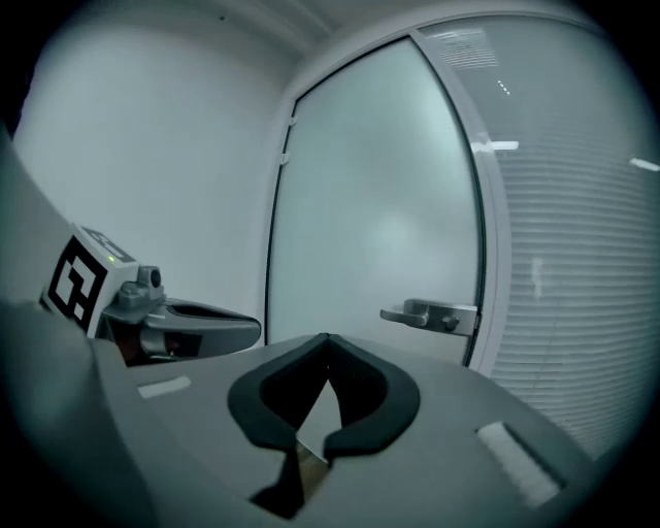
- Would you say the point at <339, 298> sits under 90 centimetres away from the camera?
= Yes
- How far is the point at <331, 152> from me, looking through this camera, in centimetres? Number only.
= 54.8
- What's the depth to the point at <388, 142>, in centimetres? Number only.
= 38.8
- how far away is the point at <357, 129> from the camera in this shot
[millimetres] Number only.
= 470
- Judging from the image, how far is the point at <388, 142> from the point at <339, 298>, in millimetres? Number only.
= 506
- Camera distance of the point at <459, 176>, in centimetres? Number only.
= 26.8
